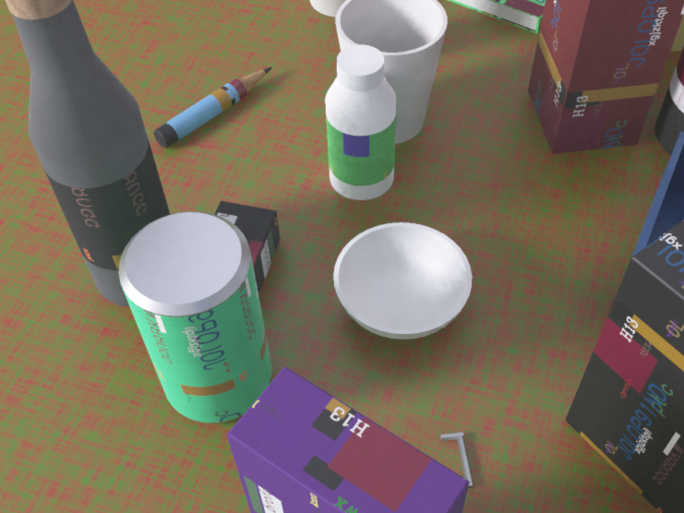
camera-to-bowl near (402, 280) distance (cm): 55.2
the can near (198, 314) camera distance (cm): 40.4
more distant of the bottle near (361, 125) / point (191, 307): bottle near (361, 125)
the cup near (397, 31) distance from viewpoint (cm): 62.2
